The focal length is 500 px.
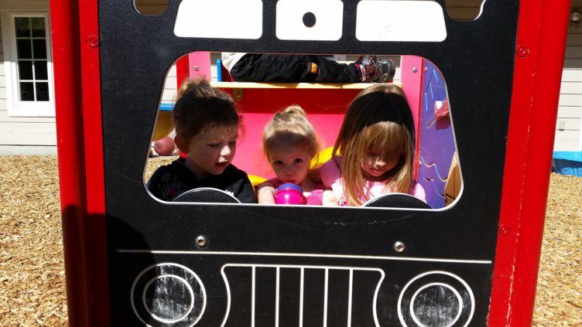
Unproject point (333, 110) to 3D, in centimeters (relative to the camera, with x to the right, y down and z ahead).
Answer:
(25, -30, 284)

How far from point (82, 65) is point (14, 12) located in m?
6.26

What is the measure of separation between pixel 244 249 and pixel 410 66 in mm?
1920

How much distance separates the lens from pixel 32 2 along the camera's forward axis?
247 inches

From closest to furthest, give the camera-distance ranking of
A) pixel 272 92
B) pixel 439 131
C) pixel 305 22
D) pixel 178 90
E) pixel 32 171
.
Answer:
pixel 305 22 → pixel 178 90 → pixel 439 131 → pixel 272 92 → pixel 32 171

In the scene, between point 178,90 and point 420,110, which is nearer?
point 178,90

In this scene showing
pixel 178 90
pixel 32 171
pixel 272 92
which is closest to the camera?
pixel 178 90

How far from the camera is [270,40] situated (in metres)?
1.15

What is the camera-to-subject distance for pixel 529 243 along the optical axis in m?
1.21

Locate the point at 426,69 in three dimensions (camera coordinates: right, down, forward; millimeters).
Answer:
(746, -514, 2721)

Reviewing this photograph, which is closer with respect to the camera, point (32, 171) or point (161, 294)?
point (161, 294)

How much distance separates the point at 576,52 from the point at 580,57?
0.28ft

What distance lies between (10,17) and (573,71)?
286 inches

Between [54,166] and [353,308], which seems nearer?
[353,308]

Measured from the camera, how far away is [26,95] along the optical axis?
662 cm

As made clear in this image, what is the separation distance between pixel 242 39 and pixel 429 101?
1.68m

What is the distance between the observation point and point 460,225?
1215 millimetres

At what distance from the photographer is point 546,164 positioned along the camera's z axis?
3.87 feet

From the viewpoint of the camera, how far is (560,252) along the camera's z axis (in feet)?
10.4

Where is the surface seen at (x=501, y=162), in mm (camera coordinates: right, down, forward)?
(504, -2, 1185)

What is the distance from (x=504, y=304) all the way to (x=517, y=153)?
0.39 m

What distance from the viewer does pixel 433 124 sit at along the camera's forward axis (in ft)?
8.18

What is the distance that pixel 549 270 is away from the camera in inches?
112
